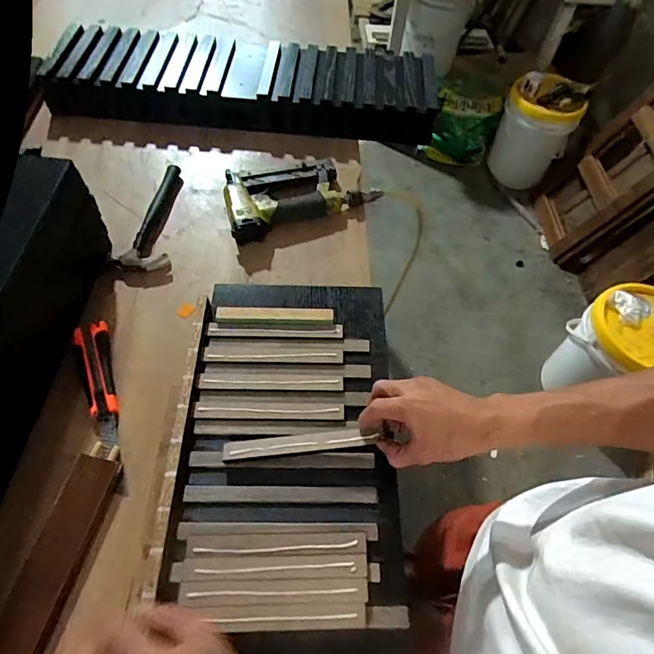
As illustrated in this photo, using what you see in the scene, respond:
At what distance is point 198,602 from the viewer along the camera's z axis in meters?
0.416

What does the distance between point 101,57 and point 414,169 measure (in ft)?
5.150

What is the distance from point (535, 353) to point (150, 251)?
1.456 metres

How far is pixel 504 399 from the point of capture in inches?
17.22

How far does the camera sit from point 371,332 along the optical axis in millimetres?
595

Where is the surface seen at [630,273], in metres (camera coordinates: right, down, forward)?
(1.163, -0.203, 1.739)

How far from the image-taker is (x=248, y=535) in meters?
0.454

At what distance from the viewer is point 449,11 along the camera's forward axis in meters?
2.187

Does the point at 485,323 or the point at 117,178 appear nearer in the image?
the point at 117,178

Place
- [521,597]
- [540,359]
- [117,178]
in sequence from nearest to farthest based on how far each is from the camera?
[521,597] < [117,178] < [540,359]

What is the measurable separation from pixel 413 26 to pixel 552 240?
119.5cm

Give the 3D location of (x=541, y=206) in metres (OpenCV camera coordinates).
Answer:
(0.994, -0.559, 2.105)

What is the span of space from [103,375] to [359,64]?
668 mm

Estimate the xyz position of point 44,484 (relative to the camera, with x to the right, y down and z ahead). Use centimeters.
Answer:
(-31.9, 17.8, 51.5)

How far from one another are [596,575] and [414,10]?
233.1 centimetres

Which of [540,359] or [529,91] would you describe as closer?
[540,359]

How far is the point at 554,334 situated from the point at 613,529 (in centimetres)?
157.2

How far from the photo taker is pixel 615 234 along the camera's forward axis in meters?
1.794

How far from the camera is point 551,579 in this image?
338 millimetres

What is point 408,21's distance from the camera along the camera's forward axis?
6.841 feet

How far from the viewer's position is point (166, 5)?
0.978m

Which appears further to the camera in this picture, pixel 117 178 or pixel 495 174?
pixel 495 174

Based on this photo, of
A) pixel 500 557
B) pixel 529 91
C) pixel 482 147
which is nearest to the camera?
pixel 500 557
